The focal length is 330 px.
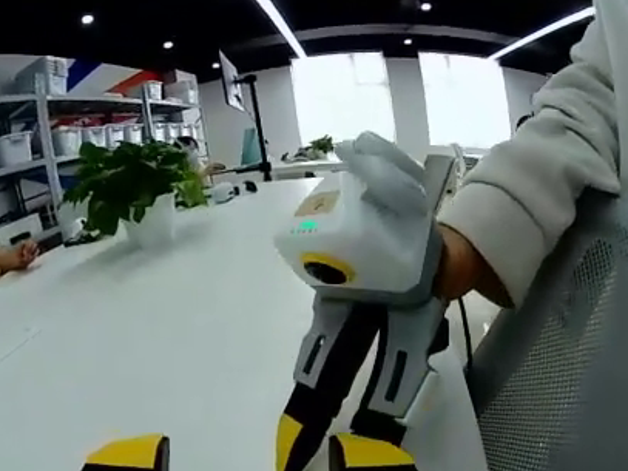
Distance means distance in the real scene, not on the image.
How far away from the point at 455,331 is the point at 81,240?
1162mm

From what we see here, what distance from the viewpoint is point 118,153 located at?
2.198 ft

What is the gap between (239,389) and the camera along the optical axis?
0.844ft

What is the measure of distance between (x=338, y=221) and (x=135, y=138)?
3562 millimetres

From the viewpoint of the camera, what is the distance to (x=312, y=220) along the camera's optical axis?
0.151 m

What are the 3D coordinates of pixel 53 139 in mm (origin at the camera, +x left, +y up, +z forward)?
(2045, 902, 1948)

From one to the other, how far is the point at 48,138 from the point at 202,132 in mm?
3145

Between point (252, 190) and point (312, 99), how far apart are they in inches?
175.15

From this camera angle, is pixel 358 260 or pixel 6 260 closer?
pixel 358 260

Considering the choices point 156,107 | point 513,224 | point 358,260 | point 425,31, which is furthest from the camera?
point 425,31

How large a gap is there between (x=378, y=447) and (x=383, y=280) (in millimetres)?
80

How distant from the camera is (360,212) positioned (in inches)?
5.64

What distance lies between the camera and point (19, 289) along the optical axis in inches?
22.29

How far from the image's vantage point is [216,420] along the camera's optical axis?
0.220 meters

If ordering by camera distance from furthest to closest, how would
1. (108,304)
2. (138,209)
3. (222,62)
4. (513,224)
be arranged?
(222,62), (138,209), (108,304), (513,224)

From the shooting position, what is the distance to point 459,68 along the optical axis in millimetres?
4846

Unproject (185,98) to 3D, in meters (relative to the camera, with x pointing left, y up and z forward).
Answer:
(1.668, 1.973, 3.987)

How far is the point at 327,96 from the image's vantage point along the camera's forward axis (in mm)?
5316

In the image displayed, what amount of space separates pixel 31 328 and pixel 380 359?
551 mm

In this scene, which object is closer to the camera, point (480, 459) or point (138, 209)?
point (480, 459)

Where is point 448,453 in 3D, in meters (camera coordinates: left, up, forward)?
(-0.102, -0.145, 0.177)

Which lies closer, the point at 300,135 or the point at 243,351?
the point at 243,351

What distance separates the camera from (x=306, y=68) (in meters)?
5.246
